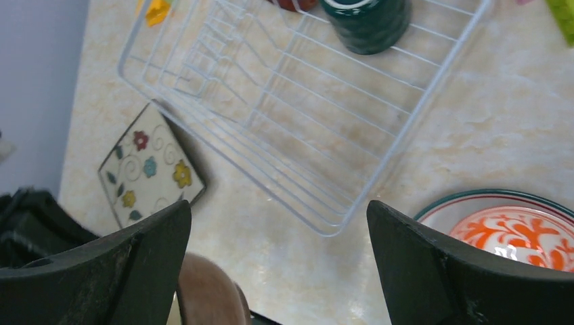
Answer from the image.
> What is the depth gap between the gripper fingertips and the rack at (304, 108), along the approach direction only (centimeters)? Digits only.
25
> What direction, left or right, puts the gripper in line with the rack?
right
